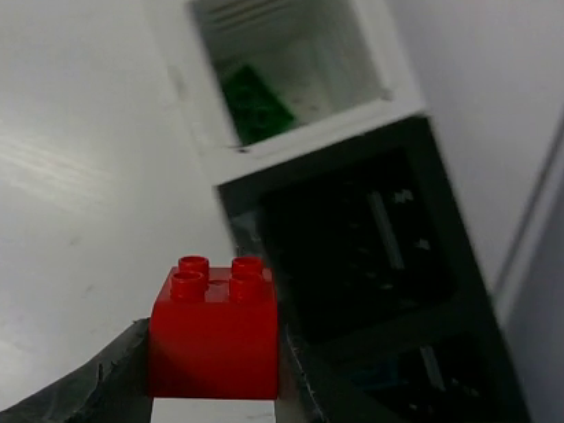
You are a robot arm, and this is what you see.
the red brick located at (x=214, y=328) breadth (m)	0.032
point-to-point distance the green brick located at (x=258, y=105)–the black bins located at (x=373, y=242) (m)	0.116
